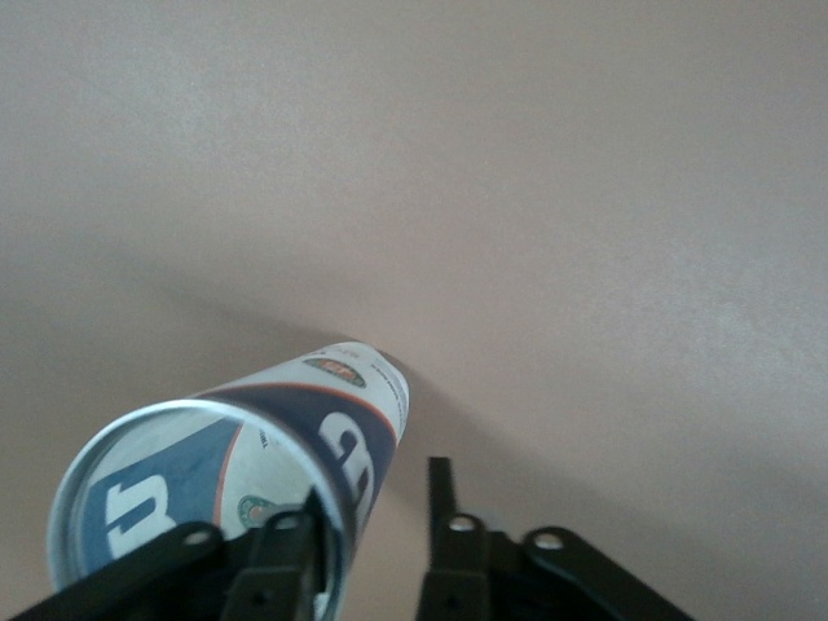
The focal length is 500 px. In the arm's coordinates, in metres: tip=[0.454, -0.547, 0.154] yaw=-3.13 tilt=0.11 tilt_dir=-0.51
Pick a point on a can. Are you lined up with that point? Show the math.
Can: pixel (230, 456)
Spot straight below the gripper: (386, 505)
Error right in the picture ≈ -0.068 m
Error up in the picture ≈ 0.006 m
Picture right, in the arm's axes = (cos(yaw), sin(yaw)) = (cos(-3.13), sin(-3.13)) = (-1.000, -0.012)
Picture up, in the arm's axes = (-sin(yaw), cos(yaw)) = (0.012, -1.000)
Move = error right × picture right + error up × picture up = -0.068 × (-1.000, -0.012) + 0.006 × (0.012, -1.000) = (0.068, -0.005) m
Goal = tip + move = (0.454, -0.547) + (0.068, -0.005) = (0.522, -0.552) m
Distance to move = √(0.068² + (-0.005)²) = 0.068 m
Lined up (within 0.02 m)? 0.068 ≥ 0.02, so no
